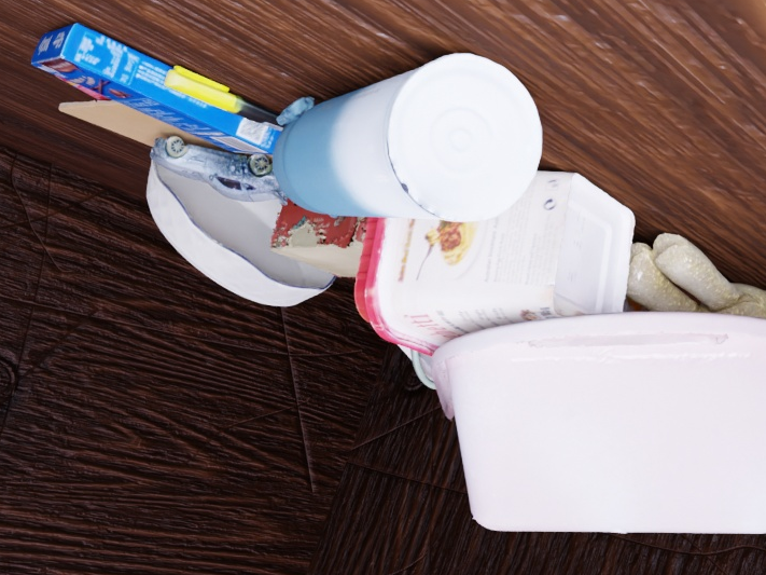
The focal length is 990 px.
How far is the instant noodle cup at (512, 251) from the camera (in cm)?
56.1
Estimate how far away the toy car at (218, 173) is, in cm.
80.8
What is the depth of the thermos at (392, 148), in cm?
47.2
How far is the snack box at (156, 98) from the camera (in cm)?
66.0
